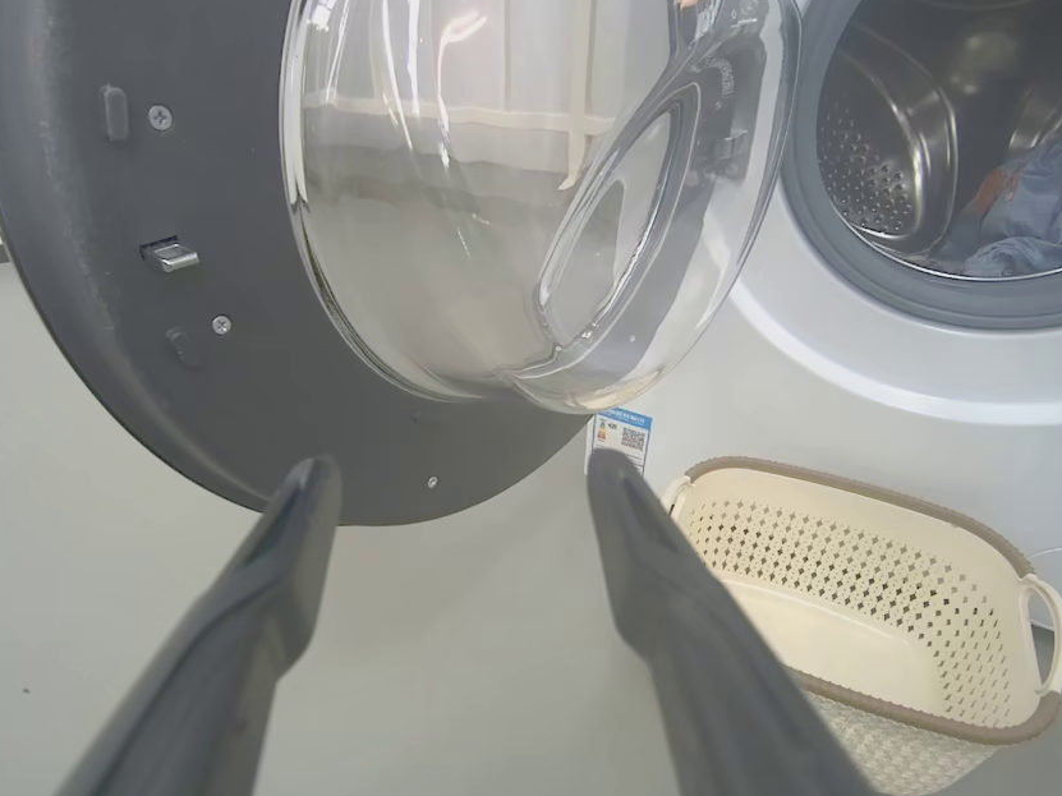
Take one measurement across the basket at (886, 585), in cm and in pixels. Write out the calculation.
Physical size ~ 24.5 cm
Opposite edges: (799, 469), (1006, 745)
Apparent size = sqrt((1006 - 799)**2 + (745 - 469)**2) = 345 px
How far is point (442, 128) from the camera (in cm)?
23.7
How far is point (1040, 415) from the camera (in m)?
0.465
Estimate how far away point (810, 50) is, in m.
0.427
